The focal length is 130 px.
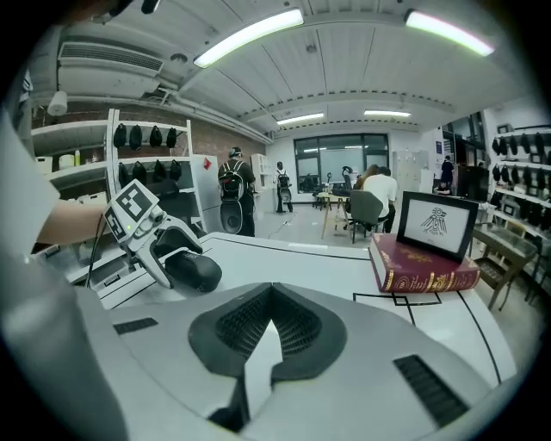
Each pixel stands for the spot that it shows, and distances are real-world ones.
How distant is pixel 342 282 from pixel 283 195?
3744mm

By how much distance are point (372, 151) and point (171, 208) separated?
558.4 centimetres

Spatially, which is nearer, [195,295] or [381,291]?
[381,291]

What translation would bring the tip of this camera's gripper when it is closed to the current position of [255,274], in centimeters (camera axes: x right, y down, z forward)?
(-3.4, 6.8, 15.7)

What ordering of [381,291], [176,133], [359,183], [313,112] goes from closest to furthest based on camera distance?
[381,291] < [176,133] < [359,183] < [313,112]

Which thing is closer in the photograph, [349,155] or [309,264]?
[309,264]

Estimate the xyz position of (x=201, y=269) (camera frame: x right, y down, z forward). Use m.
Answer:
(-0.127, 0.089, 0.202)

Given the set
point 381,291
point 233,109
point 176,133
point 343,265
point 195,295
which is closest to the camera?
point 381,291

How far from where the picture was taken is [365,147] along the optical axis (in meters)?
3.675

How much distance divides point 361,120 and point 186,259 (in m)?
5.389

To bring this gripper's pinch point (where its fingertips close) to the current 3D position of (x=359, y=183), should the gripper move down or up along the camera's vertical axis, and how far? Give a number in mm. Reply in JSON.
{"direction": "up", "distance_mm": 637}

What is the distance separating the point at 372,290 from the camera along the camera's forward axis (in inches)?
6.80

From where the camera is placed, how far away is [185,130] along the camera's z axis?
1343 millimetres

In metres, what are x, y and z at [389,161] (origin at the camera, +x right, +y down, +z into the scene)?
(3.965, -1.954, 3.357)

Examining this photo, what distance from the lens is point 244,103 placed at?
94.84 inches

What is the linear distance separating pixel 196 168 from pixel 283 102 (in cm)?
260.7

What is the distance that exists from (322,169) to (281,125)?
2.164 metres

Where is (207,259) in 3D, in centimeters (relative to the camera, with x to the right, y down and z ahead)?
(-12.9, 8.0, 22.7)

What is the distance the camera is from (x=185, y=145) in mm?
1915

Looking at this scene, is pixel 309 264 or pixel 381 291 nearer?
pixel 381 291

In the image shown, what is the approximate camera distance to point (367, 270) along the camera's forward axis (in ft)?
0.721

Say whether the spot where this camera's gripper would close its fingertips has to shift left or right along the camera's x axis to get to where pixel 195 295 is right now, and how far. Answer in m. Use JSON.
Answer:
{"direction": "left", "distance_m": 0.146}

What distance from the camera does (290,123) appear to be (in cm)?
377.9

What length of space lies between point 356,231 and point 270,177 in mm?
3552

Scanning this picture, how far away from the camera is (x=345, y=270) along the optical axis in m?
0.236

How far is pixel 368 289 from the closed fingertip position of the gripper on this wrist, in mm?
197

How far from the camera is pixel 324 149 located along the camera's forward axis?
14.133 feet
